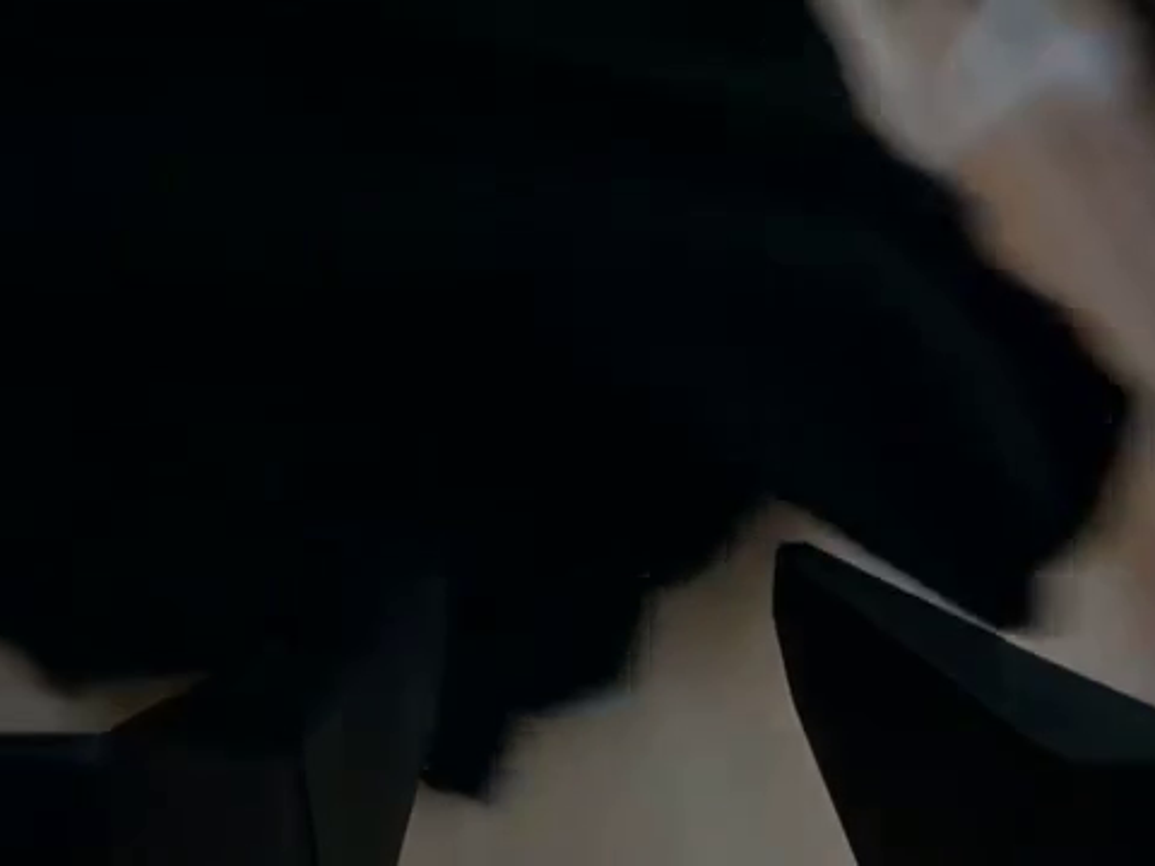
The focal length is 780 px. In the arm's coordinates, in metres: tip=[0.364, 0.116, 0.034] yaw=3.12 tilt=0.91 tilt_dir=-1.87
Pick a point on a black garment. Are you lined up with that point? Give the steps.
Black garment: at (301, 301)
Going straight down, the gripper lands at: (529, 632)
Offset right in the image: about -0.047 m
Offset up in the image: about 0.056 m
Image right, in the arm's axes = (cos(yaw), sin(yaw)) = (cos(3.12), sin(3.12)) = (-1.000, 0.022)
Image up, in the arm's axes = (-sin(yaw), cos(yaw)) = (-0.022, -1.000)
Move = offset right * image right + offset up * image up = -0.047 * (-1.000, 0.022) + 0.056 * (-0.022, -1.000) = (0.046, -0.057) m
Goal = tip + move = (0.364, 0.116) + (0.046, -0.057) = (0.410, 0.059) m
Distance to move = sqrt(0.046^2 + (-0.057)^2) = 0.073 m
Lined up (within 0.02 m)? 0.073 >= 0.02, so no
